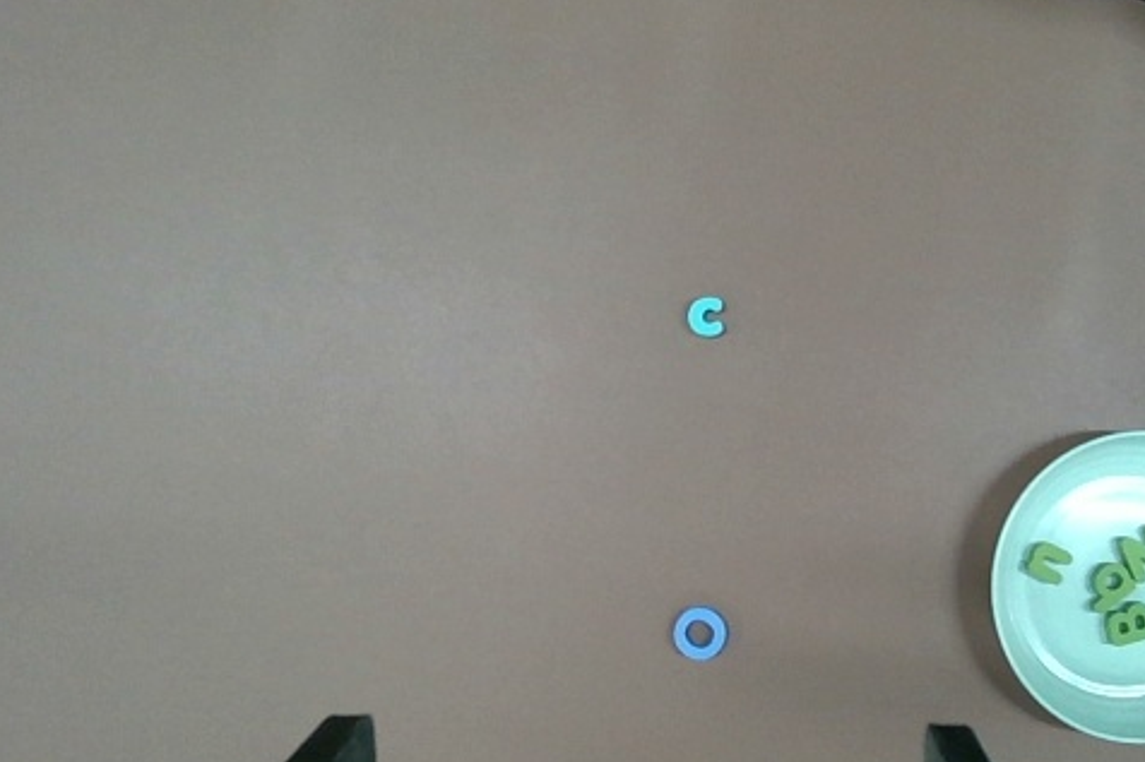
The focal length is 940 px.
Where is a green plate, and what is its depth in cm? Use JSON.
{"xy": [1143, 580], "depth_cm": 60.2}
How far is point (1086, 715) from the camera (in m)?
0.59
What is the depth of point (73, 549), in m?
0.58
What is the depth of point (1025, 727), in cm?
60.5
